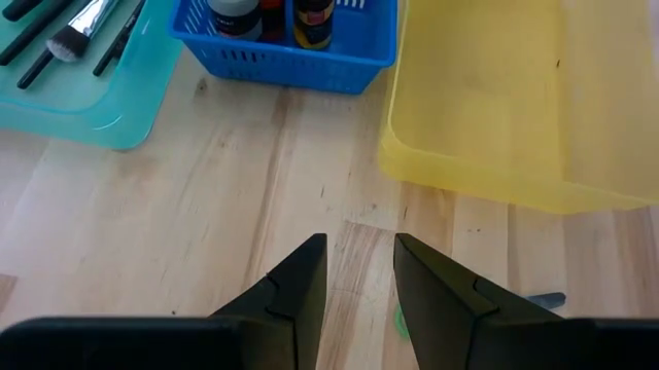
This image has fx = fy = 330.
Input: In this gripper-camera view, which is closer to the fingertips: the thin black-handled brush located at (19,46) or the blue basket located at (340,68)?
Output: the blue basket
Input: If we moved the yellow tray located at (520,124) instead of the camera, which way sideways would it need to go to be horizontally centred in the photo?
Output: left
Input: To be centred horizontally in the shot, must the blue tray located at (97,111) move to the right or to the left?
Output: right
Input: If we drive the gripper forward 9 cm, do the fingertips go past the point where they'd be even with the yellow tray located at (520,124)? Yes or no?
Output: no
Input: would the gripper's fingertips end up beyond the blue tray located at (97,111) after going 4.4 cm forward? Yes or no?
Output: no
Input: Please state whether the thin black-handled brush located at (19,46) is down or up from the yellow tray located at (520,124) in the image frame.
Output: up
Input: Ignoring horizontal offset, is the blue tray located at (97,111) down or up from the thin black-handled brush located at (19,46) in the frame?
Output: down
